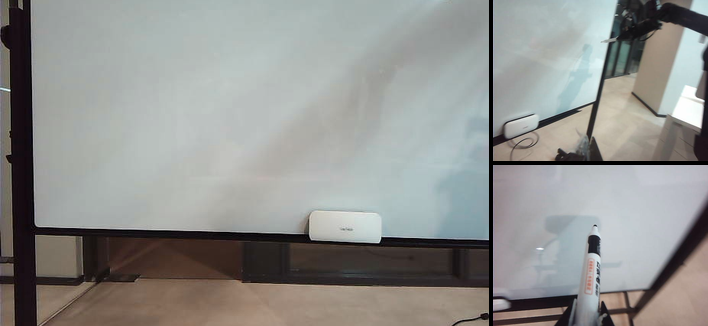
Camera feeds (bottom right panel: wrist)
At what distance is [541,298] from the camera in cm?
53.0

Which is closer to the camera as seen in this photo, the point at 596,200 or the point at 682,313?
the point at 596,200

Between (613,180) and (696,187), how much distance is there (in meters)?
0.113

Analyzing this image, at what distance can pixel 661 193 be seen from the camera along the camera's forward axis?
207 mm

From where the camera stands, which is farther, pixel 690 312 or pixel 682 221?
pixel 690 312

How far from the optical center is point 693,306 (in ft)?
3.798

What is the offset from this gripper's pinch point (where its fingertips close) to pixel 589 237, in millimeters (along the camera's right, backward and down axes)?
(-4, -52, -44)

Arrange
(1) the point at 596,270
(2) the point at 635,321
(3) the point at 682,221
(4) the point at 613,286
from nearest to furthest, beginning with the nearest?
(1) the point at 596,270 → (3) the point at 682,221 → (4) the point at 613,286 → (2) the point at 635,321

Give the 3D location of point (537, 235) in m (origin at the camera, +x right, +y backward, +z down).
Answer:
(-0.109, -0.255, -0.016)

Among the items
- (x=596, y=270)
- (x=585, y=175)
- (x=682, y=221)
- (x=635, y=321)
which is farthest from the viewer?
(x=635, y=321)

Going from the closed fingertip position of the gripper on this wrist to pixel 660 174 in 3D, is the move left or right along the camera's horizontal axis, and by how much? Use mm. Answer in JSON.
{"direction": "right", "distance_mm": 78}

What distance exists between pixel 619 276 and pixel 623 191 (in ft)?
0.927

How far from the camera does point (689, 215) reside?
0.813 ft

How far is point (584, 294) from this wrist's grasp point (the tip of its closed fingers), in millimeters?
6

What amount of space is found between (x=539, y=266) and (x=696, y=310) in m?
1.242

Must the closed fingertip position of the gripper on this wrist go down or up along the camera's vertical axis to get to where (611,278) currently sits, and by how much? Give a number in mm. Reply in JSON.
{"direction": "down", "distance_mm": 61}

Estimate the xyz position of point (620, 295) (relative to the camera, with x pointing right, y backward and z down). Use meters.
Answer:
(0.142, -1.185, 0.390)

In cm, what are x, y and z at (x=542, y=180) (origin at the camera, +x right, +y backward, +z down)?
(-6.8, -17.5, -7.4)

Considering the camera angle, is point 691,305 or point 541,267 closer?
point 541,267

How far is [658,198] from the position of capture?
0.213m

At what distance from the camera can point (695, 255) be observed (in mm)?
1431

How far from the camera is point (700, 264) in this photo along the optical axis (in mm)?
1375

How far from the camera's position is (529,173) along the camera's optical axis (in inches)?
6.59

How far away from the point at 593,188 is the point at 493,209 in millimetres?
136

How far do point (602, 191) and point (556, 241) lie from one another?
13.1 cm

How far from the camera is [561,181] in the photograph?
17.9cm

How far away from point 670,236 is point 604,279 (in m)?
0.229
